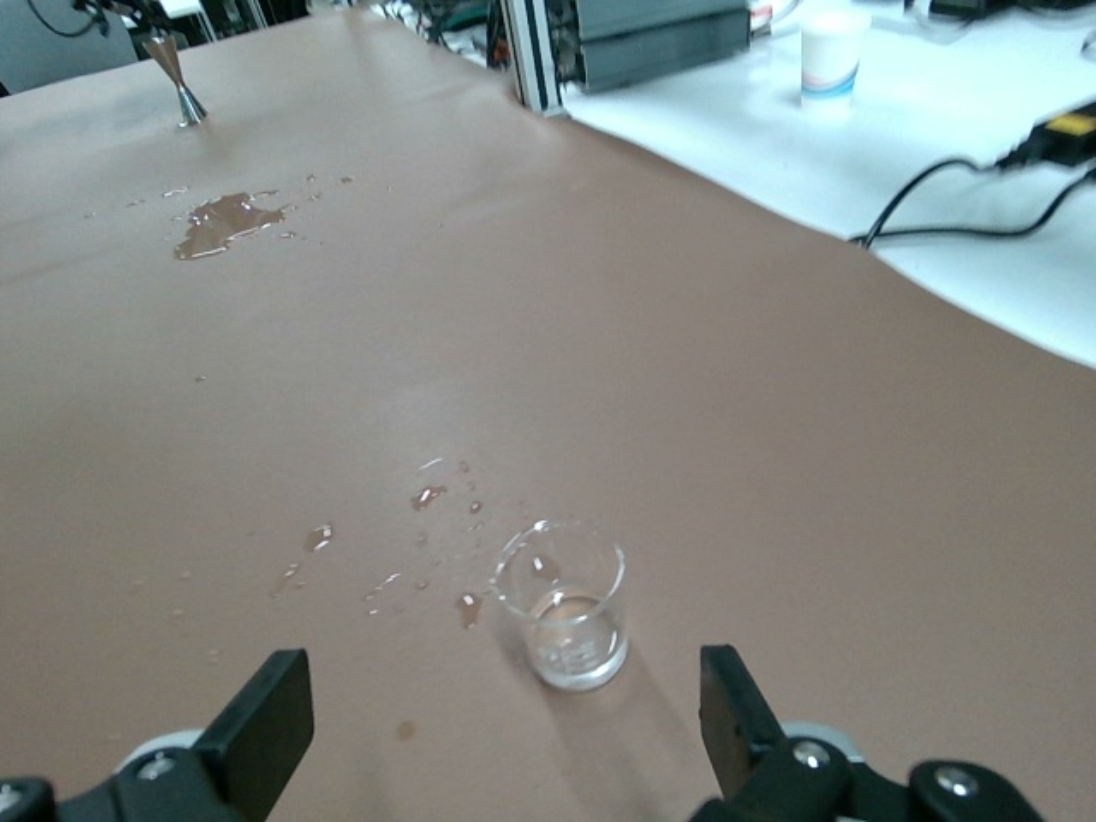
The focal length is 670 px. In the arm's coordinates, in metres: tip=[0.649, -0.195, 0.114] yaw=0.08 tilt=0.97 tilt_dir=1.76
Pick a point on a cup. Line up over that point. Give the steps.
Cup: pixel (557, 581)
Where the gripper would land: (573, 817)
Offset right in the image ≈ -0.004 m
Offset up in the image ≈ 0.104 m
Image right, in the arm's axes = (cos(yaw), sin(yaw)) = (cos(0.08), sin(0.08)) = (0.997, 0.080)
Image up, in the arm's axes = (-sin(yaw), cos(yaw)) = (-0.080, 0.997)
Move = offset right · image right + offset up · image up = -0.004 · (0.997, 0.080) + 0.104 · (-0.080, 0.997) = (-0.012, 0.103) m
New position = tip + move = (0.649, -0.195) + (-0.012, 0.103) = (0.637, -0.092) m
Length of the move = √((-0.012)² + 0.103²) = 0.104 m
Lined up before the move (within 0.02 m)? 0.104 ≥ 0.02, so no
